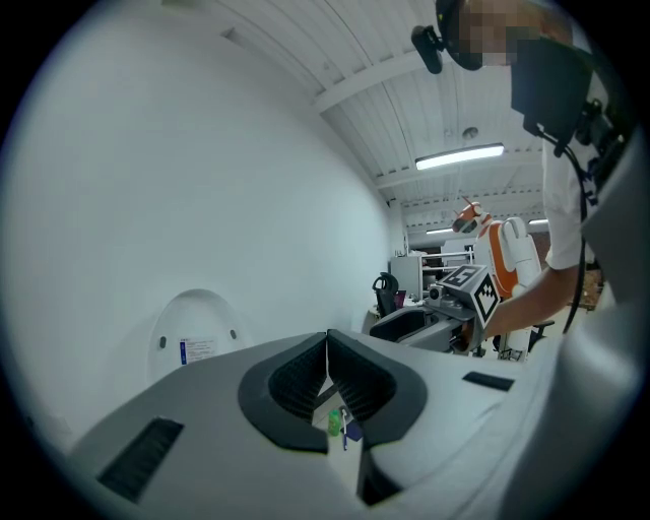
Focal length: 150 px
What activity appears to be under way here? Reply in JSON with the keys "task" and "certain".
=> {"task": "a person seems to be demonstrating handling with hand-held grippers near a raised white lid; the exact goal is unclear", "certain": false}
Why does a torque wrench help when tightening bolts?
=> It lets you tighten a bolt to a set torque, so it ends up neither too loose nor too tight.
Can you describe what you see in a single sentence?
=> A fisheye view past a pair of black gripper fingers shows a plain white wall with a rounded white lid in front of it, a person on the right holding a device with printed square markers, and an orange and white robot arm in the background.
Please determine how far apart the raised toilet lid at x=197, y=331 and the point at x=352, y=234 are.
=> About 1.48 m, straight-line.
